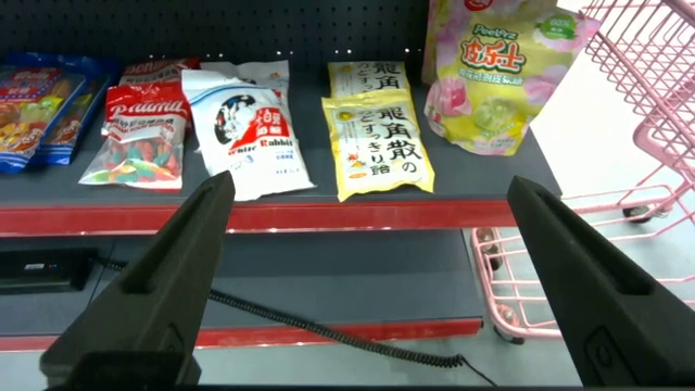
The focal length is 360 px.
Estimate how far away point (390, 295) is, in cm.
76.3
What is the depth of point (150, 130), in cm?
47.0
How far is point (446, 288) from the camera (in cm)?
77.1
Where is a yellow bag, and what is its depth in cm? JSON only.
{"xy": [380, 153], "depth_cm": 46.9}
